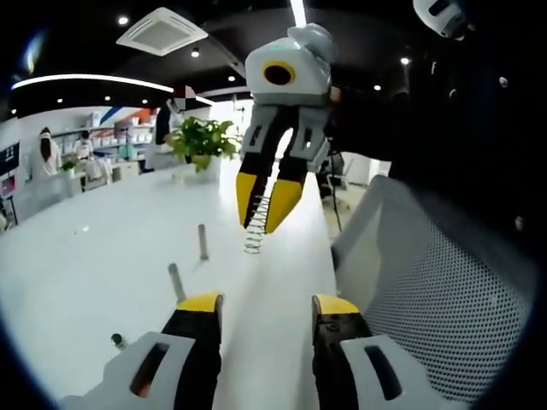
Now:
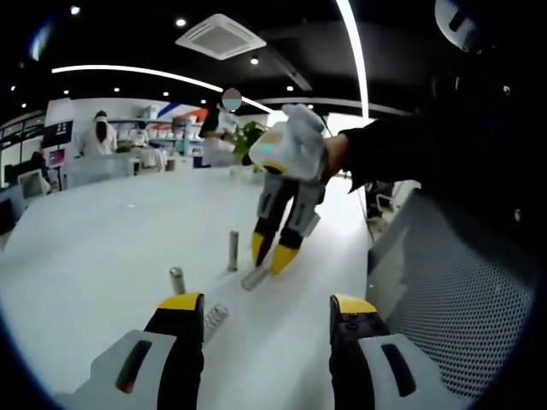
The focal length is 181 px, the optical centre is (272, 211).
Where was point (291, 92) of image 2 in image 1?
[232, 82]
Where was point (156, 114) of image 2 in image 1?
[99, 120]
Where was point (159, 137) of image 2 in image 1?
[103, 145]
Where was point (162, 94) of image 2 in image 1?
[104, 99]
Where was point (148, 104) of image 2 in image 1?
[90, 112]
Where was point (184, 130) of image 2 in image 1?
[126, 134]
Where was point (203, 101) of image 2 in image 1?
[145, 101]
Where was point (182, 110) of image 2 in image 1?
[124, 113]
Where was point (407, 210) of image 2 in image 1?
[370, 199]
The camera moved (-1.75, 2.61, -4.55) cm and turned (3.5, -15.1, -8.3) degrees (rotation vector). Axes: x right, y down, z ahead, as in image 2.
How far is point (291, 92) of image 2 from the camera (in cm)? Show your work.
Match in image 1: (232, 82)
Lens distortion: too large to triangulate
Depth by eye ≈ 412.3 cm
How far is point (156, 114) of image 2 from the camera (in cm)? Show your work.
Match in image 1: (99, 120)
Lens distortion: too large to triangulate
Depth by eye ≈ 356.3 cm
